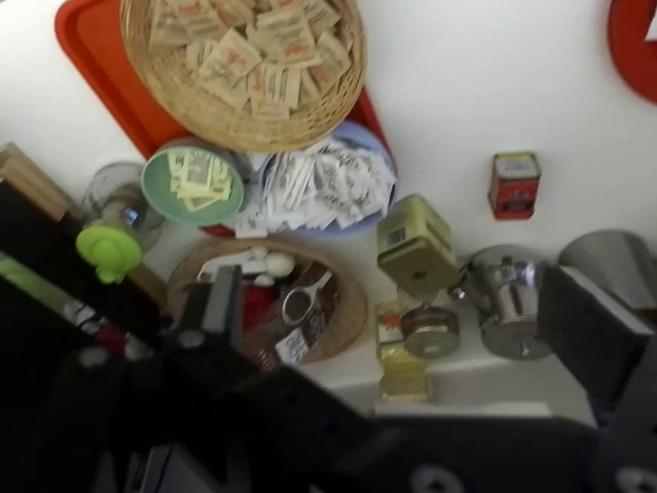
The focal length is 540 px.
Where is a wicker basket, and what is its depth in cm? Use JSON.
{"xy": [247, 120], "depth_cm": 58.5}
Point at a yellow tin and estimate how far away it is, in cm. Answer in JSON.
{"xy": [418, 250], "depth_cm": 62.8}
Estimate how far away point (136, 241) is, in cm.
66.9
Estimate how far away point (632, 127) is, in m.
0.593
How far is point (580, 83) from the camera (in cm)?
56.3
